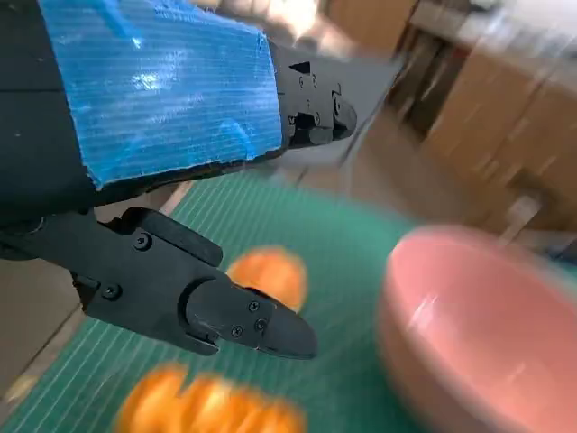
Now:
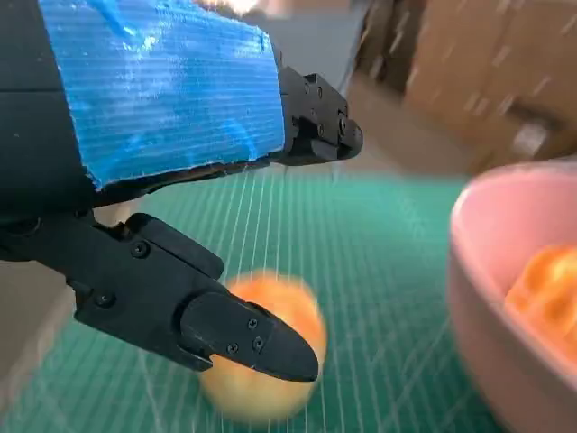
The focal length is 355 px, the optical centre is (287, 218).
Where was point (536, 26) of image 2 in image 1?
[554, 111]
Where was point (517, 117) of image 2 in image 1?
[517, 188]
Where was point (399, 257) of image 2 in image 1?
[367, 279]
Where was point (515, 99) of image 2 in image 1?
[520, 170]
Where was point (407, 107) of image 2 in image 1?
[424, 152]
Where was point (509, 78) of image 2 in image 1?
[520, 150]
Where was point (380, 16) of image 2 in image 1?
[419, 62]
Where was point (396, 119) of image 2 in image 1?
[410, 161]
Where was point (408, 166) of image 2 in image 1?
[410, 207]
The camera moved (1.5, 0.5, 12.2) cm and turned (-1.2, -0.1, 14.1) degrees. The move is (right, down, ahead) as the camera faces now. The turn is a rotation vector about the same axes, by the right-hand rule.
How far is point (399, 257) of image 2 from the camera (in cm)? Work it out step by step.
Match in image 1: (367, 279)
Lens distortion: small
Without the rotation = (367, 279) rotated by (1.2, 0.1, -14.1) degrees = (379, 250)
Disparity in x = 379 - 399 = -20 px
Pixels from centre = 379 - 287 = 92 px
Depth = (focal length * move right - pixels from centre * move ahead) / disparity = (355 * 1.5 - 92 * 12.2) / (-20) = (532.5 - 1122.4) / (-20) = -589.9 / (-20) = 29.5 cm
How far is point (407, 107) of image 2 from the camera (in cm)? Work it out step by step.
Match in image 1: (424, 152)
Lens distortion: small
Without the rotation = (424, 152) rotated by (1.2, 0.1, -14.1) degrees = (404, 113)
Disparity in y = 113 - 107 = 6 px, too small to triangulate
Depth: about 258.3 cm
